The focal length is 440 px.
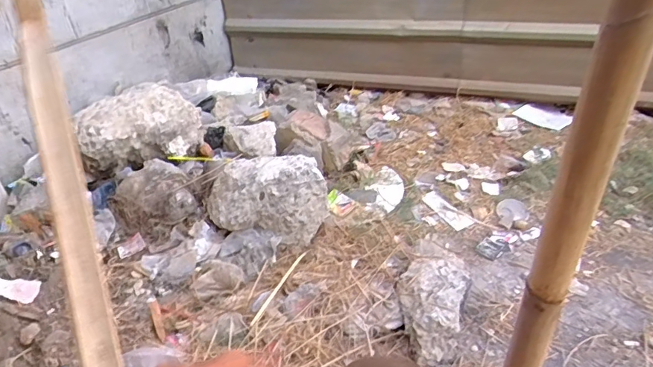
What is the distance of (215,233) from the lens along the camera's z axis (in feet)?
4.256

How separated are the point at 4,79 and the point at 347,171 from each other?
3.749 feet

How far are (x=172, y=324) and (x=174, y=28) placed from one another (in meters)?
1.360

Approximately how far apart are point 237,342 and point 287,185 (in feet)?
1.353

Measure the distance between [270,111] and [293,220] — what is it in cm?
64.3

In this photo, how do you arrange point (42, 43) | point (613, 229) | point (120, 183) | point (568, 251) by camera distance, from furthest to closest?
point (120, 183) → point (613, 229) → point (568, 251) → point (42, 43)

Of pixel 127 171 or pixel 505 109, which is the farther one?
pixel 505 109

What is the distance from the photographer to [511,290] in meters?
1.117

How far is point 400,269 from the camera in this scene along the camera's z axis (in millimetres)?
1136

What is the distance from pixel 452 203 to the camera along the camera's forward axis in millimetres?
1388

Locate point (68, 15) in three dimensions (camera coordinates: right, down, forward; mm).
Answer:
(-893, -581, 1512)

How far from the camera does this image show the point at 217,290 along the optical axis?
110.6 centimetres

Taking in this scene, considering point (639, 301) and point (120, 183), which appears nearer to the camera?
point (639, 301)

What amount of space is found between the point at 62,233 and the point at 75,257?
16 mm

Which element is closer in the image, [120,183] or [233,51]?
[120,183]

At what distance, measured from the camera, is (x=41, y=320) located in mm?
1057

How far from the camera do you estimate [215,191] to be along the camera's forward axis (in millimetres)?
1324

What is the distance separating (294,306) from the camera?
105.1cm

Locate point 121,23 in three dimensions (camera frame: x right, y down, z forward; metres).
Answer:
(-0.781, -0.608, 1.663)

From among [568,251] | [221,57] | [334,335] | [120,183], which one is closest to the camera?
[568,251]

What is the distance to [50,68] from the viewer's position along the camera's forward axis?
27.9 cm

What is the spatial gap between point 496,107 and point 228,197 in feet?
3.822

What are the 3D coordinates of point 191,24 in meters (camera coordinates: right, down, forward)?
(-0.612, -0.720, 1.980)
